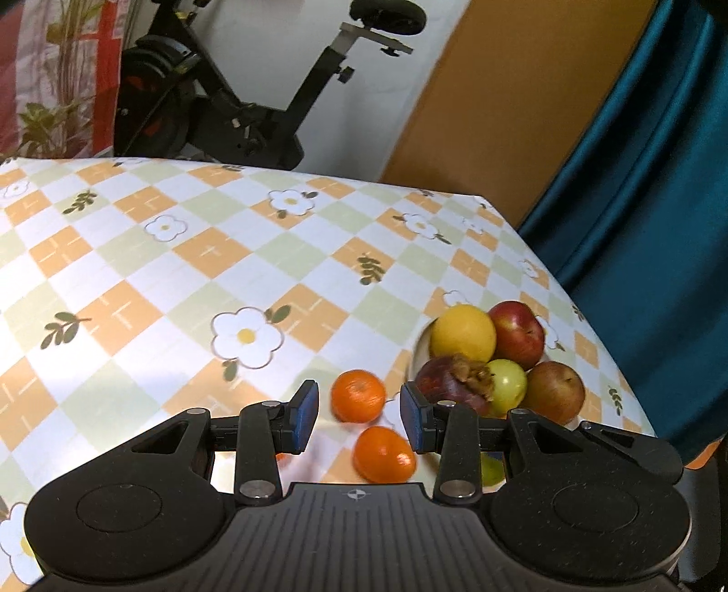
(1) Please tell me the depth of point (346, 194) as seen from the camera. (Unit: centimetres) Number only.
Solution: 43.9
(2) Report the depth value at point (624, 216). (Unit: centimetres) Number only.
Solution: 46.1
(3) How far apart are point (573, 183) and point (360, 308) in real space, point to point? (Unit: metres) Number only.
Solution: 0.562
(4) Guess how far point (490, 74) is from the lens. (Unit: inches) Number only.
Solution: 18.0
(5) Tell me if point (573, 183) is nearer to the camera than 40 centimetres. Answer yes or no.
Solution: No
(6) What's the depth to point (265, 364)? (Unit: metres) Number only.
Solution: 0.235
